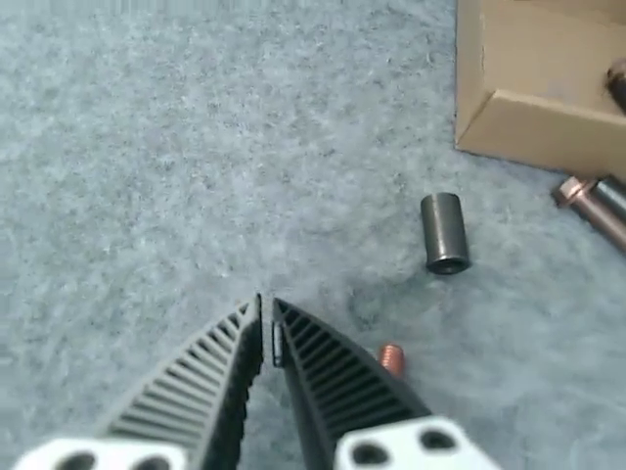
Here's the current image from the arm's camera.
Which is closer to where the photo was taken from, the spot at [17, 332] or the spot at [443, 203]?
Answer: the spot at [17, 332]
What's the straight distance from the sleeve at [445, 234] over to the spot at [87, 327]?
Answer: 5.4 inches
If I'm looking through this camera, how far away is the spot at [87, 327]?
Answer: 6.1 inches
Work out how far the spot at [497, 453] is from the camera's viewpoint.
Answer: 5.9 inches
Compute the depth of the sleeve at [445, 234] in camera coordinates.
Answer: 6.9 inches
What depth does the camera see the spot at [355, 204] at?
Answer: 7.2 inches
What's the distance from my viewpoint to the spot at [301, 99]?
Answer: 8.2 inches
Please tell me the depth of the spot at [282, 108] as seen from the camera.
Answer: 8.0 inches
